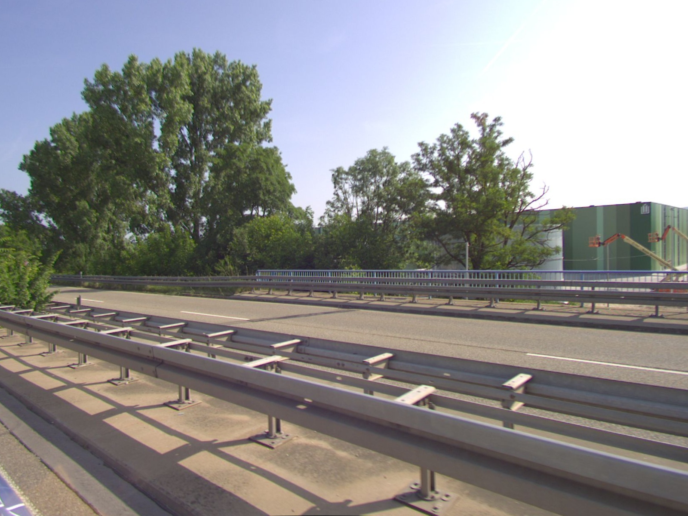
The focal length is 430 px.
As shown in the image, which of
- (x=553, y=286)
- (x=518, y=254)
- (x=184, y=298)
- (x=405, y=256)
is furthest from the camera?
(x=405, y=256)

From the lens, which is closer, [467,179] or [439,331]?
[439,331]

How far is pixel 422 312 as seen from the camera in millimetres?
13803

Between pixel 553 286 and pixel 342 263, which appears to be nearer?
pixel 553 286

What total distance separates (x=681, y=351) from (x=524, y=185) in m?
13.3

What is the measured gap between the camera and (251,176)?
37324 millimetres

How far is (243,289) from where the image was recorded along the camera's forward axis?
20.6 m

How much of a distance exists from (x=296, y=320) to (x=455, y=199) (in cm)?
1148

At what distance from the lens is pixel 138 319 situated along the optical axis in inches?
560

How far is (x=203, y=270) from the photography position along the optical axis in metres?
31.0

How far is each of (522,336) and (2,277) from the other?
1217 cm

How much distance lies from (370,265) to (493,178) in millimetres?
7190

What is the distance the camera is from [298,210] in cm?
3592

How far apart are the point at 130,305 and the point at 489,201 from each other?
1721 centimetres

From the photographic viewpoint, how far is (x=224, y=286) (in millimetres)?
21764

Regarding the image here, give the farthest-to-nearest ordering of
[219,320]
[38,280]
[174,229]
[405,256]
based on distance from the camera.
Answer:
[174,229], [405,256], [219,320], [38,280]

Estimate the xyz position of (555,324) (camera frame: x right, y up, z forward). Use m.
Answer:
(5.43, -1.65, 11.38)

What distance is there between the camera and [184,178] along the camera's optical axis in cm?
4181

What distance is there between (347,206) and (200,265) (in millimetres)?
11560

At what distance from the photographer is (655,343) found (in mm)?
8894

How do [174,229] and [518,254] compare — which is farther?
[174,229]

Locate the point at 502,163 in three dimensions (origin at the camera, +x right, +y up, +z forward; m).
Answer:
(7.79, 4.52, 21.63)

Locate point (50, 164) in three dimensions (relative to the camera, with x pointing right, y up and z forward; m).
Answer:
(-40.05, 12.43, 56.51)
